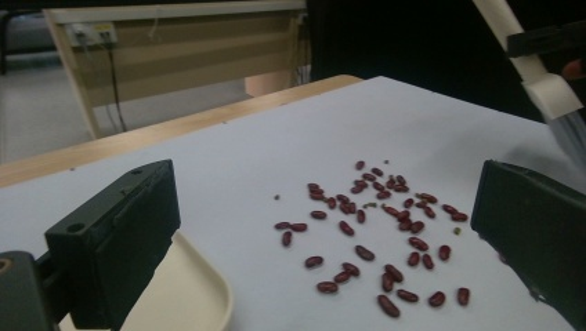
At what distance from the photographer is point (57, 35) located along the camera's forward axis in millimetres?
1174

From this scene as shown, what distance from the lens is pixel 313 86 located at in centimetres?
66.9

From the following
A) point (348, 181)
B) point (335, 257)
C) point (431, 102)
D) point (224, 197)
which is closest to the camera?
point (335, 257)

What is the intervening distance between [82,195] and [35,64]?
3.792 meters

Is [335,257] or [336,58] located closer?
[335,257]

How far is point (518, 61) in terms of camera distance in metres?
0.318

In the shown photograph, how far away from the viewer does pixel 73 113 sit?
6.757ft

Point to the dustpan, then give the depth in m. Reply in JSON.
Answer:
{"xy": [181, 295], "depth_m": 0.213}

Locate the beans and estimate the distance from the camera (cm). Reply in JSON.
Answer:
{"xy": [365, 253], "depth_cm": 24.8}

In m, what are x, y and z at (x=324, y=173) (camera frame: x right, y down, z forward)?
(0.036, 0.009, 0.349)

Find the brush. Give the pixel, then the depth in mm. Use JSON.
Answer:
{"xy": [549, 94], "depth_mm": 273}

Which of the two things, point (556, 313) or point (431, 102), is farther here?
point (431, 102)

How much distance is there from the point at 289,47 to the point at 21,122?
5.919 feet

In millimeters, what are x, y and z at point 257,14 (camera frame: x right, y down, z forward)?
(-194, -835, 1647)

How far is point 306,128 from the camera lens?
0.444 metres

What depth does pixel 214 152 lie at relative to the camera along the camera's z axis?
15.02 inches

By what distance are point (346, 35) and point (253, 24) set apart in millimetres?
618

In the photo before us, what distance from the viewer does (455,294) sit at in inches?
8.74

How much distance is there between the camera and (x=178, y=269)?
23.2cm

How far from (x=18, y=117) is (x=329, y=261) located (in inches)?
101.64
